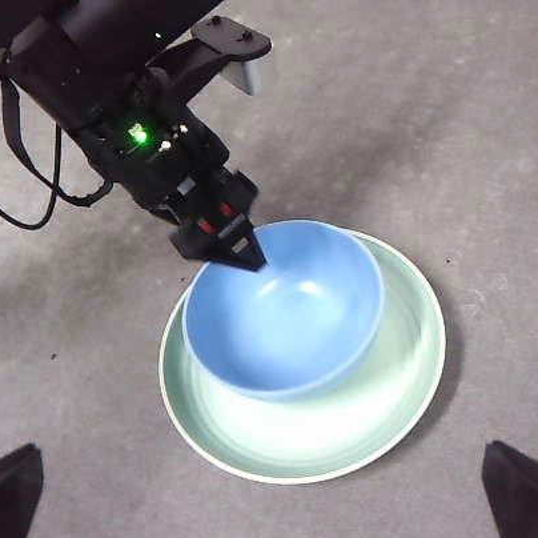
[request] How far forward must the end effector still travel before its fingertips come level with the green plate seen at x=306, y=440?
[reply] 24.2 cm
[request] What is the depth value of the blue bowl seen at x=280, y=332?
[reply] 44.9 cm
[request] How far should the hand move laterally to line up with the green plate seen at x=306, y=440?
[reply] right: 3.0 cm
[request] Relative to the hand, does the blue bowl seen at x=280, y=332 fall on the left or right?
[reply] right
